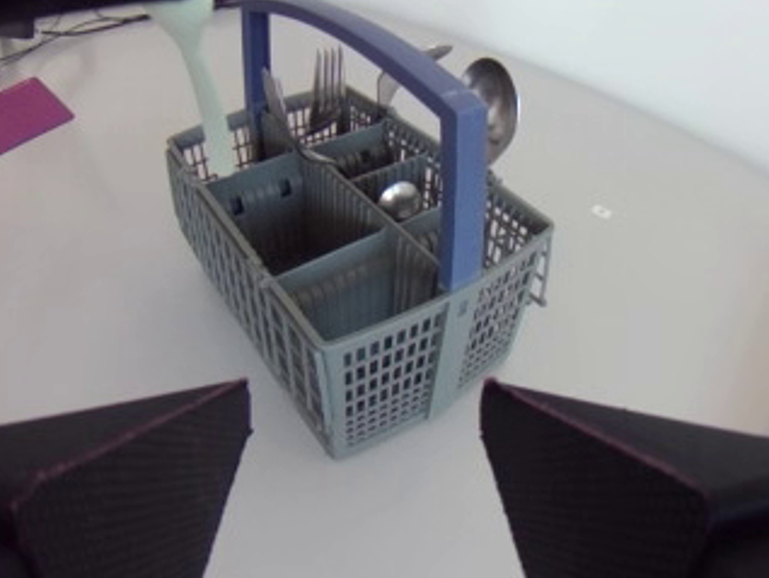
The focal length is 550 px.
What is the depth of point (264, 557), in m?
0.263
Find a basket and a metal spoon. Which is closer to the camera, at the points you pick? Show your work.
Basket: pixel (380, 325), depth ~ 24.7 cm
Metal spoon: pixel (487, 76), depth ~ 30.7 cm
Comparison: 24.7 < 30.7
Closer: basket
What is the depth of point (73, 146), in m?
0.591
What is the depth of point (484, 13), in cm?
79.1
